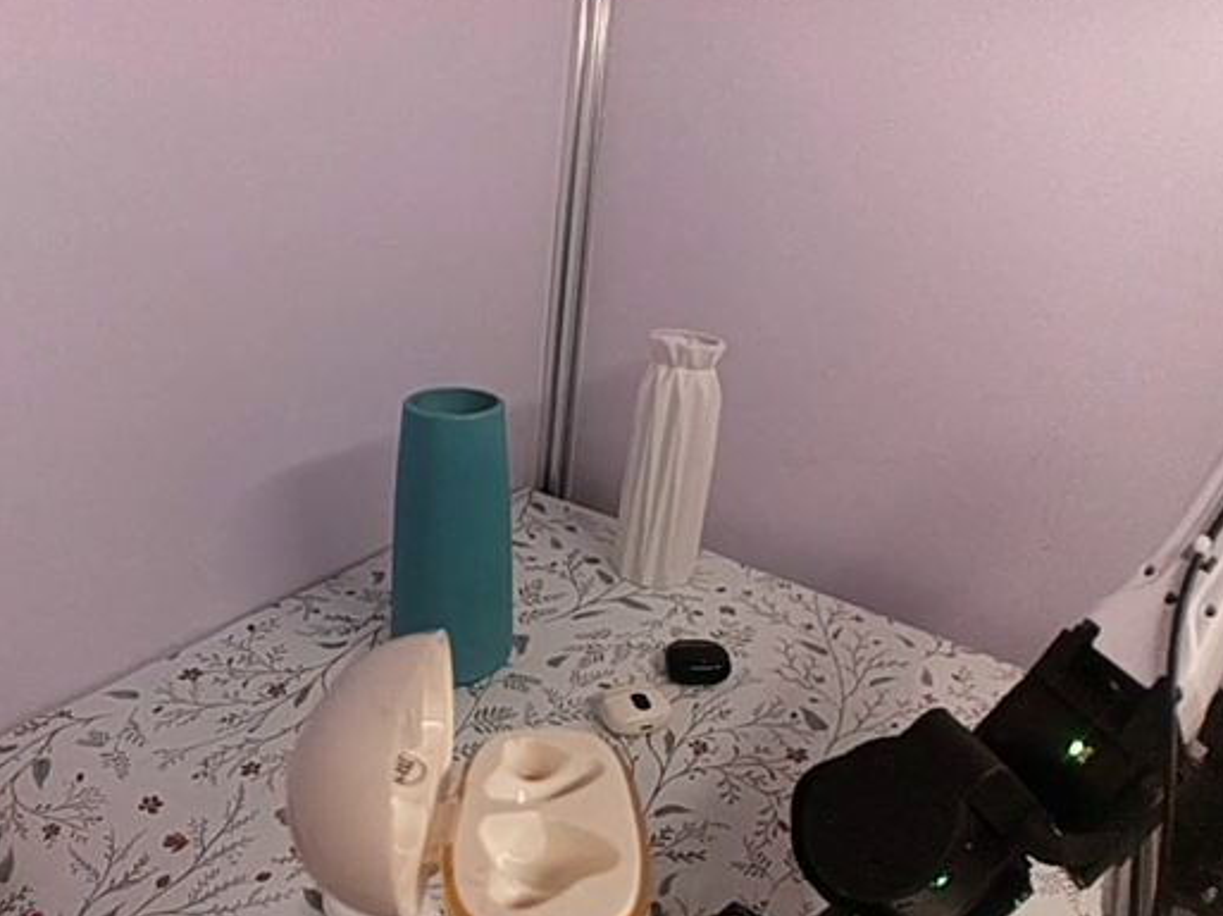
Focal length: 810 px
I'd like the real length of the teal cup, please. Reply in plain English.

I'd guess 19.6 centimetres.

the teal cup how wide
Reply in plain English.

I'd say 8.5 centimetres.

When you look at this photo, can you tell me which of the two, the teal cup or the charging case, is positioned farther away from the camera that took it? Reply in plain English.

The teal cup.

